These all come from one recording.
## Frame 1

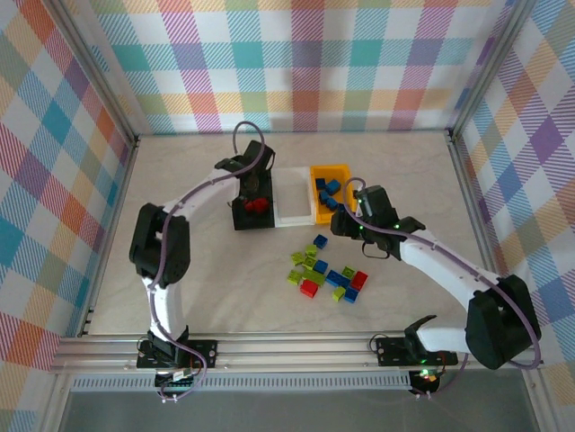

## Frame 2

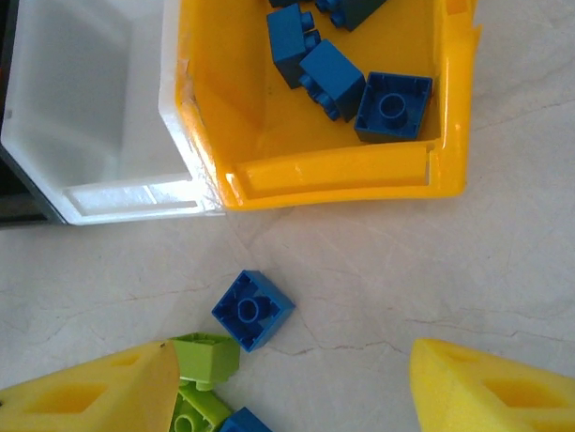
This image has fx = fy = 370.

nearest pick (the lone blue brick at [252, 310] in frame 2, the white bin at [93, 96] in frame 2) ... the lone blue brick
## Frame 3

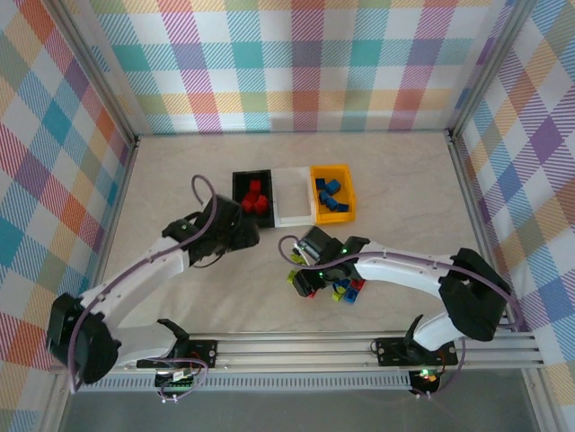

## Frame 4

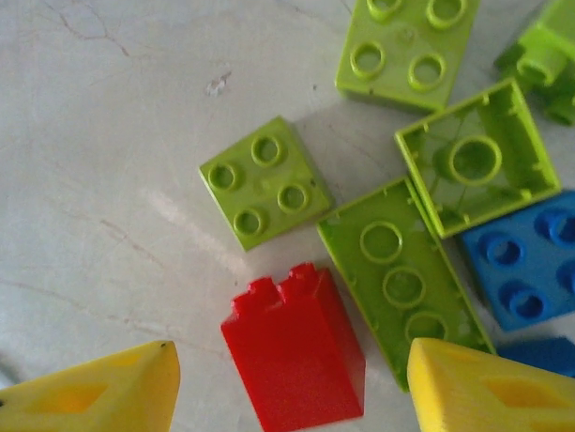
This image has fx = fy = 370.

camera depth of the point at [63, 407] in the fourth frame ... 6.9 centimetres
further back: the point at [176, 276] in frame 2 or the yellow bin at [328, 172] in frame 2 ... the point at [176, 276] in frame 2
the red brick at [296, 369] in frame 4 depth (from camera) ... 10.6 centimetres
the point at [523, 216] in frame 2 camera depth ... 17.8 centimetres
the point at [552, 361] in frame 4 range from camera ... 10.4 centimetres
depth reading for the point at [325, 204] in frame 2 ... 21.6 centimetres
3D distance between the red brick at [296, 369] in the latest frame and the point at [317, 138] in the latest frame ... 7.5 centimetres
